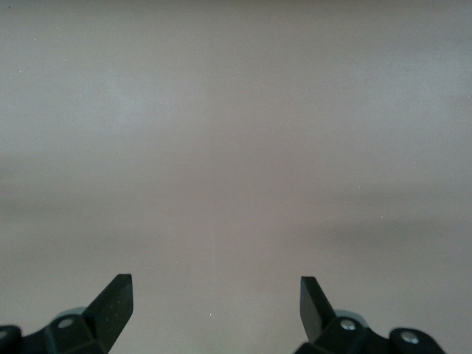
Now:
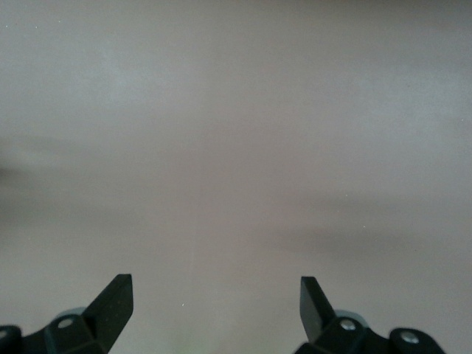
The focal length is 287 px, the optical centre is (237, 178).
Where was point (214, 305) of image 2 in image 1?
[241, 312]
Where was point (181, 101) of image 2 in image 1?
[184, 117]
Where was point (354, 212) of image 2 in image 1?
[369, 203]
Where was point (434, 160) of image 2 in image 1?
[445, 141]
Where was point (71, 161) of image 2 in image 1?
[89, 187]
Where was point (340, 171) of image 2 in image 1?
[349, 164]
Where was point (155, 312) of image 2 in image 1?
[184, 324]
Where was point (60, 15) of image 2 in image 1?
[65, 54]
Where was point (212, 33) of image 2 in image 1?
[205, 48]
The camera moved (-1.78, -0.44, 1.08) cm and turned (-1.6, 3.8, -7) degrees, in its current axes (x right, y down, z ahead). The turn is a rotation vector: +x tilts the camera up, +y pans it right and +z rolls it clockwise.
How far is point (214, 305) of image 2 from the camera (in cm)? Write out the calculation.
Same point in image 1: (241, 312)
Lens distortion: small
Corrected for the turn = (241, 312) rotated by (1.6, -3.8, 7) degrees = (206, 301)
Parallax in x = 206 − 214 = -8 px, too small to triangulate
Depth ≈ 62.9 cm
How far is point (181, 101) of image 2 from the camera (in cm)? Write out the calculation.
Same point in image 1: (184, 117)
Lens distortion: small
Corrected for the turn = (184, 117) rotated by (1.6, -3.8, 7) degrees = (172, 100)
Parallax in x = 172 − 181 = -9 px, too small to triangulate
Depth ≈ 55.0 cm
